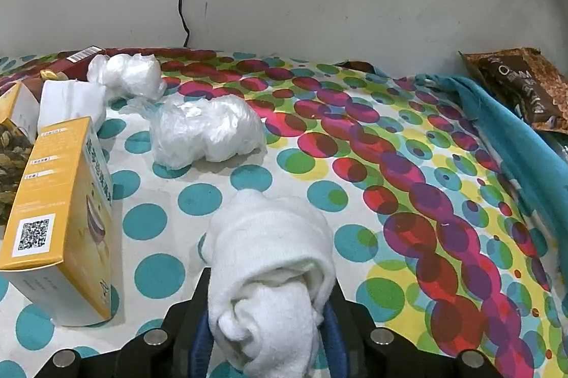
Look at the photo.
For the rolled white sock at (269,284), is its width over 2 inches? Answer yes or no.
no

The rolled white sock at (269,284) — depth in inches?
It's roughly 3.4 inches from the lens.

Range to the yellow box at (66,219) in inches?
The depth is 3.7 inches.

